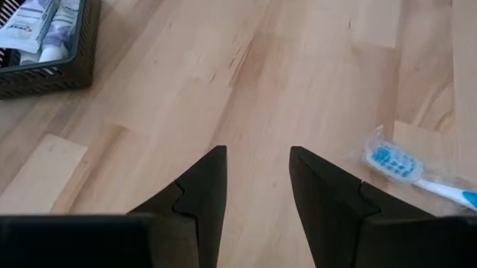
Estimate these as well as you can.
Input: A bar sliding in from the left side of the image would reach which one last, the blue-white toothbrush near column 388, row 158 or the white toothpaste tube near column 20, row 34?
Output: the blue-white toothbrush
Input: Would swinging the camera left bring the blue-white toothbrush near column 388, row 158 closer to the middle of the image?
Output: no
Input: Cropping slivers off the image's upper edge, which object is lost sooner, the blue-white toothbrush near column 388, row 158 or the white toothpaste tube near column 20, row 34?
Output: the white toothpaste tube
